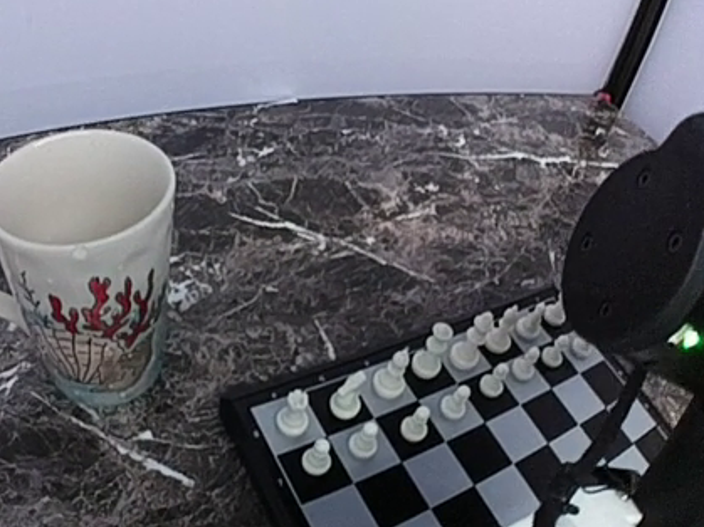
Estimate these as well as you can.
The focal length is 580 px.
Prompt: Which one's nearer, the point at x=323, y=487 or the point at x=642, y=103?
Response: point at x=323, y=487

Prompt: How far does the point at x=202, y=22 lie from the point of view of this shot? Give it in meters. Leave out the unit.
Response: 0.531

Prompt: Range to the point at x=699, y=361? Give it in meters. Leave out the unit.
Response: 0.132

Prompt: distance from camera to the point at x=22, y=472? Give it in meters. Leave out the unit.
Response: 0.268

